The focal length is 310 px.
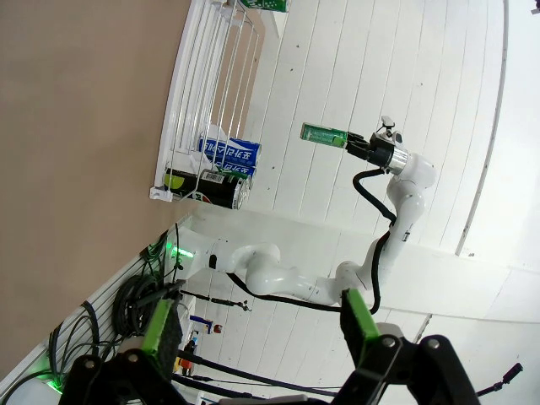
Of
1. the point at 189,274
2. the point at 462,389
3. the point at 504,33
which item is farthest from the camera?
the point at 504,33

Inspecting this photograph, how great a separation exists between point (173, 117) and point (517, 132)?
102.81 inches

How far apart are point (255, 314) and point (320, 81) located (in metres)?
1.873

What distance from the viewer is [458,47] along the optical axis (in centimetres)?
177.7

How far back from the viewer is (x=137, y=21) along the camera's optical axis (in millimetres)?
296

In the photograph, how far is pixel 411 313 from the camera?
229.0 centimetres

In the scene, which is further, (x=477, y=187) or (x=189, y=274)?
(x=477, y=187)

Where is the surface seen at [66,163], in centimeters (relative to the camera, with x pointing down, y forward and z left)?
(-4.3, 26.1, 20.5)

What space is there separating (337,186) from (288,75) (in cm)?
85.1

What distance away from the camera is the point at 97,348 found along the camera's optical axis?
24.01 inches

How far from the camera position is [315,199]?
2149 mm

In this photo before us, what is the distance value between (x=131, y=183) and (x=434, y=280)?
2.434 meters

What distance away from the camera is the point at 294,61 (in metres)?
1.952

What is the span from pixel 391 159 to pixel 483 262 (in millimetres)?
2033

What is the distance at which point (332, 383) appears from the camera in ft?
8.380

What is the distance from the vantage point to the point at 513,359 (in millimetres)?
2358

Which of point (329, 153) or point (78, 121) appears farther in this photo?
point (329, 153)

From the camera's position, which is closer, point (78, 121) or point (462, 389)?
point (462, 389)

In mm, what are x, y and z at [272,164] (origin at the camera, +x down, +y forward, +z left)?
(-286, 2125, -22)

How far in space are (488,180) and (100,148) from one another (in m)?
2.563

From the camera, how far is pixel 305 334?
2429mm

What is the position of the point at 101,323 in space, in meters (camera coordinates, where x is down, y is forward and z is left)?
(0.292, 0.644, 0.416)

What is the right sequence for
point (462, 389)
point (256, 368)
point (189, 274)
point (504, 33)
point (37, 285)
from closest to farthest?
point (462, 389) < point (37, 285) < point (189, 274) < point (504, 33) < point (256, 368)
